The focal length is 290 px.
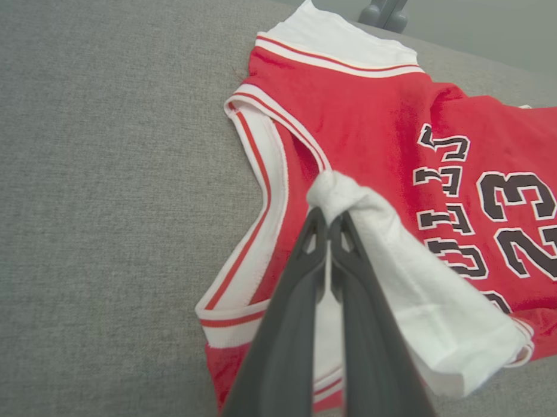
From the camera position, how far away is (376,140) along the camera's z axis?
0.216 meters

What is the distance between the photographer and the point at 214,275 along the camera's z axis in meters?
0.163

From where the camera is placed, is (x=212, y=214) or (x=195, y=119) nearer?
(x=212, y=214)

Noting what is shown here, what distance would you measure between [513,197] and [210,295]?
0.243 meters

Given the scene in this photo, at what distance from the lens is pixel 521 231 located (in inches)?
8.17

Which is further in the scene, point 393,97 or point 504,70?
point 504,70

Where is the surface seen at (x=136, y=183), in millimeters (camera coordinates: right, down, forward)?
(-79, -14, 175)

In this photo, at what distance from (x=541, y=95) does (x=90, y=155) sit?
501 mm

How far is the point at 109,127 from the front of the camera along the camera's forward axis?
18.6 centimetres

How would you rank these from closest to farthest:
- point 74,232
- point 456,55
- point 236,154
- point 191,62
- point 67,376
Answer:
point 67,376 → point 74,232 → point 236,154 → point 191,62 → point 456,55

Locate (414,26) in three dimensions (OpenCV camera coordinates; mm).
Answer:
(310, -419, 611)

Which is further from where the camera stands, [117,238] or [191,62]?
[191,62]

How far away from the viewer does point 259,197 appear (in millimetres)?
184

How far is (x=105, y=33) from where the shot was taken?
218 mm

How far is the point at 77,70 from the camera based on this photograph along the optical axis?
0.655 feet

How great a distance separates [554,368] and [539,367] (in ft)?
0.052

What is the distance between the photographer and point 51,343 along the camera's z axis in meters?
0.141

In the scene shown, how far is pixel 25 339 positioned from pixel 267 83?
0.633ft

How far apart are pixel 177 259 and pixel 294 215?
2.65 inches

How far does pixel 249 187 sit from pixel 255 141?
0.030 m

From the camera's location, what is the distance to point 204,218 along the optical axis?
0.174 m

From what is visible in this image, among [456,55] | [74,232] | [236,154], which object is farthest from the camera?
[456,55]

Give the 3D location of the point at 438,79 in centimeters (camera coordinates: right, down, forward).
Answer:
(17.0, -13.9, 28.5)
